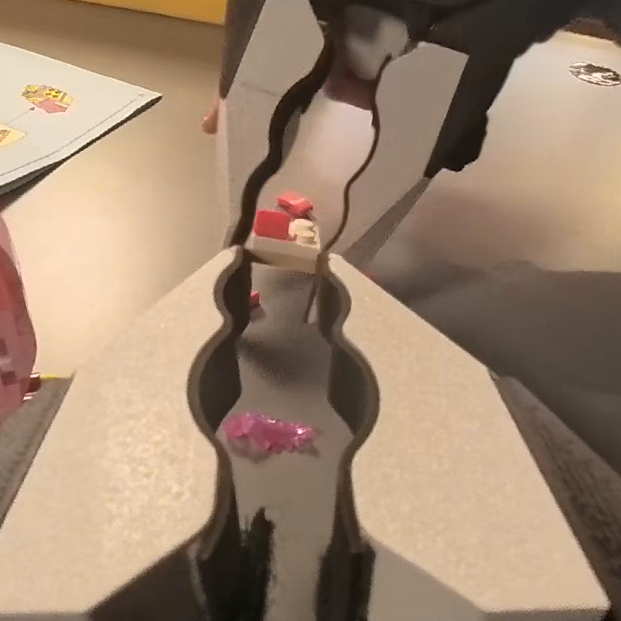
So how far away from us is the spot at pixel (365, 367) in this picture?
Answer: It's about 9.9 cm away.
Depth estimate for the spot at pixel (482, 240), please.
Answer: It's about 29.2 cm away.
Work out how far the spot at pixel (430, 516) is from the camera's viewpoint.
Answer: Depth: 7.4 cm.
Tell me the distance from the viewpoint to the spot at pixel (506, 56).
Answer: About 20.2 cm from the camera.
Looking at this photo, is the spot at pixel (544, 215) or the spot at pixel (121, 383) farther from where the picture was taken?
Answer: Probably the spot at pixel (544, 215).
